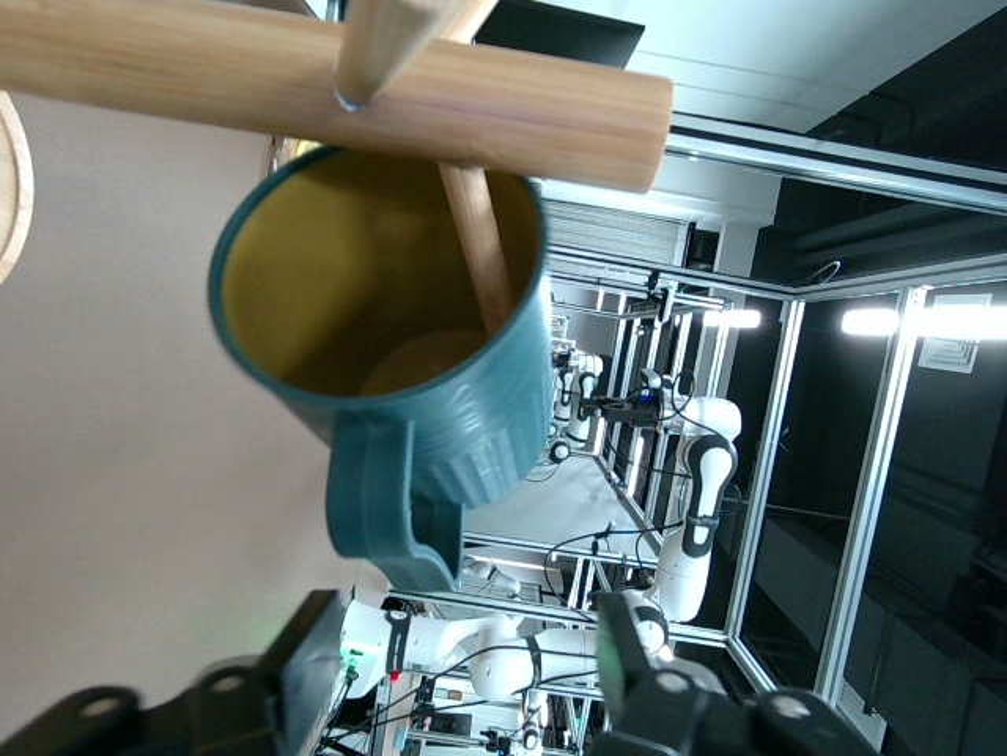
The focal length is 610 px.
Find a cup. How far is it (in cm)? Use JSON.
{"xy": [343, 306], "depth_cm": 17.4}
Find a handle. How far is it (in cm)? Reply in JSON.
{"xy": [400, 531], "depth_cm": 12.7}
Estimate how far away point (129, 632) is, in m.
0.489
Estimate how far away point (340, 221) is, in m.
0.162
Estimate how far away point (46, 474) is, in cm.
36.9
